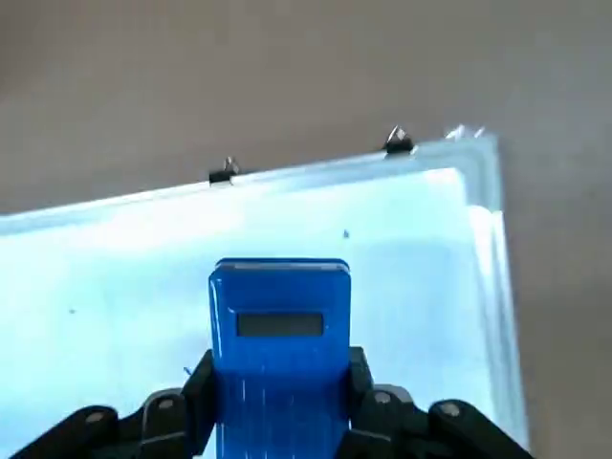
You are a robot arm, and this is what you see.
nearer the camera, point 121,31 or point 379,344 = point 379,344
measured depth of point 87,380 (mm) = 280
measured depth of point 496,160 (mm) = 215
